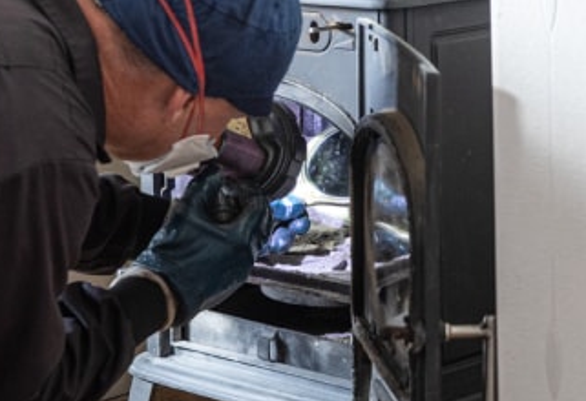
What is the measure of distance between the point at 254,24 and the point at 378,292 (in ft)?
1.48

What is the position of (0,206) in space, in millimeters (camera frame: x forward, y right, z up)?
(1834, -292, -6)

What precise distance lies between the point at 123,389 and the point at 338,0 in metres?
1.10

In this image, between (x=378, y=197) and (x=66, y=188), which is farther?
(x=378, y=197)

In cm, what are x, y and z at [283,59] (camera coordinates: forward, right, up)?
(207, -1, 16)

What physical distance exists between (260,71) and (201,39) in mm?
85

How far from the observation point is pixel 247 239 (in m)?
2.30

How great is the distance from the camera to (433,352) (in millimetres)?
2028

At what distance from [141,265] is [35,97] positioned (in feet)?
1.61

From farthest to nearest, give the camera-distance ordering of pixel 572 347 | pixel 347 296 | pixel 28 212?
pixel 347 296 > pixel 572 347 > pixel 28 212

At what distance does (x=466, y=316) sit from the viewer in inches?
102

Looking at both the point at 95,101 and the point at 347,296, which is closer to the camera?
the point at 95,101

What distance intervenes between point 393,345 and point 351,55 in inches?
18.3

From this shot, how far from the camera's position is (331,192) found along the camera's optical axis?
8.88ft

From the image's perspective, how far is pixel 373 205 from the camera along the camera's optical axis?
7.57 feet

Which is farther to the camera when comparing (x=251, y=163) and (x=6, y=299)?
(x=251, y=163)

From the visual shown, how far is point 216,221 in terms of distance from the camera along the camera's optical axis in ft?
7.56

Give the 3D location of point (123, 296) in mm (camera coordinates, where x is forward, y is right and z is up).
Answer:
(2238, -207, -117)

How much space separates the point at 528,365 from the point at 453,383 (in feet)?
1.26

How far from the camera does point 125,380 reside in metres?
3.35

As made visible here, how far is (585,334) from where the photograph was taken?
2165 millimetres

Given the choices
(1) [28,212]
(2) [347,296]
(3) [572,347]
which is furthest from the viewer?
(2) [347,296]

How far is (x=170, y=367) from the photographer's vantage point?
9.53 feet
